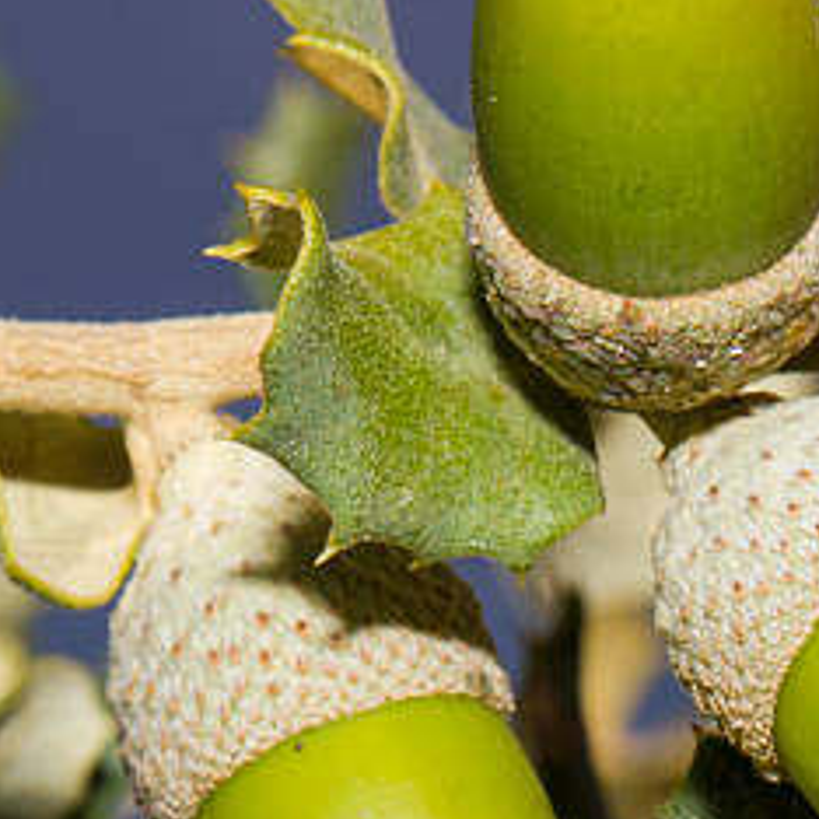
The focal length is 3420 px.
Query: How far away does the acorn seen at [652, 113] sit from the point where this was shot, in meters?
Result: 0.140 meters, roughly.
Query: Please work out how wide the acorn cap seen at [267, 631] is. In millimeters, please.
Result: Around 17 millimeters, I'd say.
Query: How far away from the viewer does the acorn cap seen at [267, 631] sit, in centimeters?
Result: Somewhere near 15.3 centimeters.
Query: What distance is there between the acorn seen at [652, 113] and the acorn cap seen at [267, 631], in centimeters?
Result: 3.1 centimeters or so.
